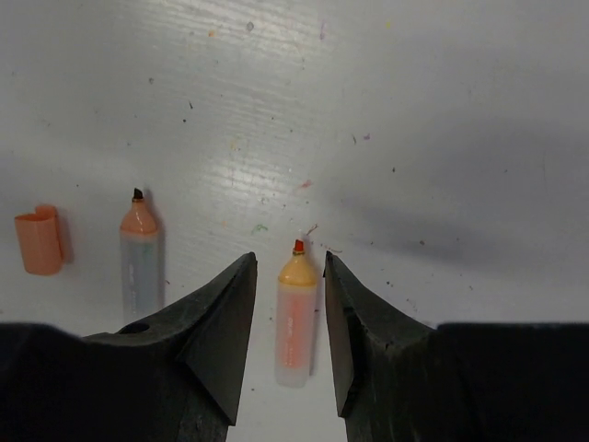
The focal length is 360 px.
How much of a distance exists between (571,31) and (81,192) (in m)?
0.280

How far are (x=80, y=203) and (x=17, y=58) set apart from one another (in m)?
0.089

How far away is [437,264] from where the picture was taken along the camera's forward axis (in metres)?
0.206

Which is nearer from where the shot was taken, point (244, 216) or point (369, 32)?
point (369, 32)

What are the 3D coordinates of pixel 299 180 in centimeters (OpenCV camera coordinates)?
(-0.1, -2.2, 20.4)

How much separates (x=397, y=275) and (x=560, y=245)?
0.087 meters

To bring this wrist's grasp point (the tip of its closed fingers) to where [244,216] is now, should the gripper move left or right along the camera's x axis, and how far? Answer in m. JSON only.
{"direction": "left", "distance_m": 0.029}

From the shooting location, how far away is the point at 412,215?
20.0 centimetres

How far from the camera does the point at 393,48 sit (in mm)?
175

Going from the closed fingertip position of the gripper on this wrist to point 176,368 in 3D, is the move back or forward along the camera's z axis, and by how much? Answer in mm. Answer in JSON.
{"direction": "back", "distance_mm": 87}

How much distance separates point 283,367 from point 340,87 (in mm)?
181

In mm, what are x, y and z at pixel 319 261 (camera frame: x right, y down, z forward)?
(11, 25, 218)

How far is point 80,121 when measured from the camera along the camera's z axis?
0.215m

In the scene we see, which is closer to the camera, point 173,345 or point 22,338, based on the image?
point 22,338

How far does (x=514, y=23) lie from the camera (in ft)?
0.538

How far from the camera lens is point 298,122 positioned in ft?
0.637

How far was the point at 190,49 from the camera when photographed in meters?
0.191

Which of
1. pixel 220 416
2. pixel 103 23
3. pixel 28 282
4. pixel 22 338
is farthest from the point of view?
pixel 28 282

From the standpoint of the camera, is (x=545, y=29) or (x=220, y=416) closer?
(x=220, y=416)

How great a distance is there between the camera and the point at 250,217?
0.217 meters

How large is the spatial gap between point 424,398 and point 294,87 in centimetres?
17.4

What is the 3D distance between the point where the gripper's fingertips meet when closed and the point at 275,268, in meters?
0.077

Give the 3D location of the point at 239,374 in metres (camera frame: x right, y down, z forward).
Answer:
(-0.021, 0.051, 0.119)

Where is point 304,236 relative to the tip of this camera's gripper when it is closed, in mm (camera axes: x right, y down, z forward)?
(7, -8, 65)

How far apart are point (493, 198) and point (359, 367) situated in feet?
0.522

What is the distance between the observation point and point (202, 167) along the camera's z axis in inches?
8.32

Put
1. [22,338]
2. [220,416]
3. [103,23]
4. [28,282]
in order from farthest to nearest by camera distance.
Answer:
[28,282] > [103,23] > [220,416] > [22,338]
